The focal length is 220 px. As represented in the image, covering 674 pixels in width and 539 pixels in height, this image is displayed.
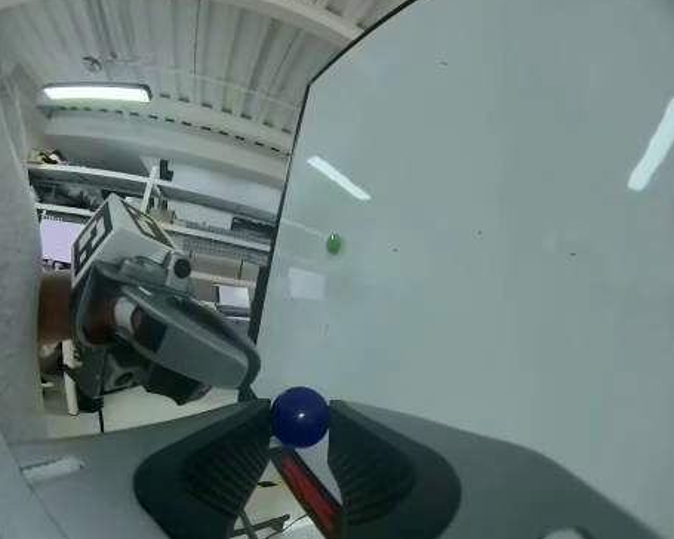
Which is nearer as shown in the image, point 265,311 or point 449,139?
point 449,139

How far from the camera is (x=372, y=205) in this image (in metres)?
0.31

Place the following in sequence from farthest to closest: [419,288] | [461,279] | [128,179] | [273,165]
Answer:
[273,165]
[128,179]
[419,288]
[461,279]

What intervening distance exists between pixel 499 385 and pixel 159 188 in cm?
257.4

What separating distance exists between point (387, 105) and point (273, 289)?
416mm

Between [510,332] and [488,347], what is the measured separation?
0.87 inches

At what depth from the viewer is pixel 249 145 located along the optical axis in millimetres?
2383

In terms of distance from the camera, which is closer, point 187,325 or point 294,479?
point 187,325

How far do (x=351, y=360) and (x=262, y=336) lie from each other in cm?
28.7

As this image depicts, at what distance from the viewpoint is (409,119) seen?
0.28 m

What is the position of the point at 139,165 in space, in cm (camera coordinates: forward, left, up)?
(211.5, 242.6, 143.0)

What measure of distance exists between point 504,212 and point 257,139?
2.57 metres

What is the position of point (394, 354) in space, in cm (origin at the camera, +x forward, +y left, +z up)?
(23.5, -6.5, -9.2)

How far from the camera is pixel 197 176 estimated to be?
3.42 m

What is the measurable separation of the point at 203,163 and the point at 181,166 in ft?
5.36

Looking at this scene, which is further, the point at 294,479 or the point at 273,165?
the point at 273,165

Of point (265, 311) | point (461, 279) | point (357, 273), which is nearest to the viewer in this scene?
point (461, 279)

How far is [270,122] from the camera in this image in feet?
6.68

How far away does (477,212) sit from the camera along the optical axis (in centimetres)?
20.2

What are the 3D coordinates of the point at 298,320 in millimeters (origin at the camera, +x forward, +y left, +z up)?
(390, 69, -92)

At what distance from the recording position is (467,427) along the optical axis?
156mm

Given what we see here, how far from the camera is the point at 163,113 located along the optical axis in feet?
5.50

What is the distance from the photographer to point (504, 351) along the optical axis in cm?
15.6
